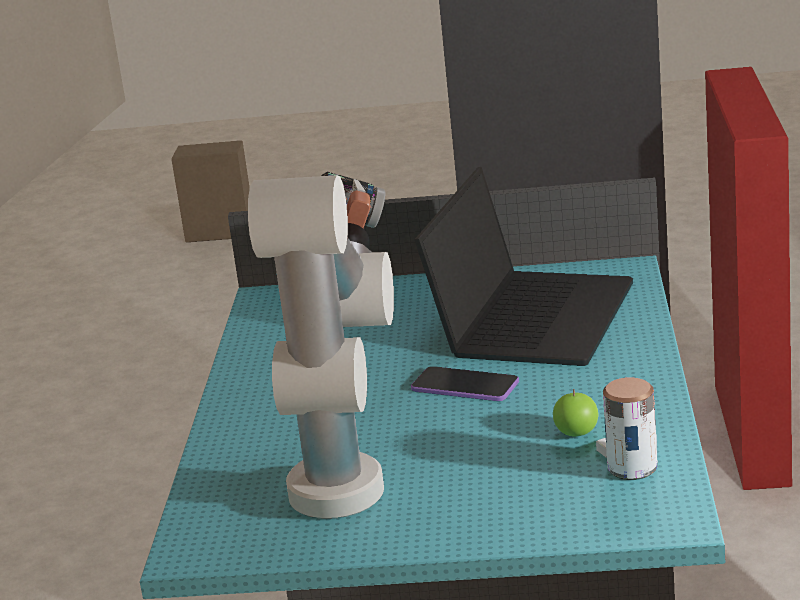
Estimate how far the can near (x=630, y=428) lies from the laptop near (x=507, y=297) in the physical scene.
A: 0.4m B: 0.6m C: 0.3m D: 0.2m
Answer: B
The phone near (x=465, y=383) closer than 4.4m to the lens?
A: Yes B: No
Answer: A
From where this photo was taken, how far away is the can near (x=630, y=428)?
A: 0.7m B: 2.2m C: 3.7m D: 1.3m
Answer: B
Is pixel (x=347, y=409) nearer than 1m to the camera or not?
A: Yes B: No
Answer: B
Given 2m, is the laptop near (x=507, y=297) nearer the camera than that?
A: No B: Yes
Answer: A
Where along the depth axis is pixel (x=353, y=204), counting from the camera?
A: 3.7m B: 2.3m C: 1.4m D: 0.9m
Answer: B
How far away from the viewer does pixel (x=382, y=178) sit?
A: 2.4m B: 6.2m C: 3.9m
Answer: B
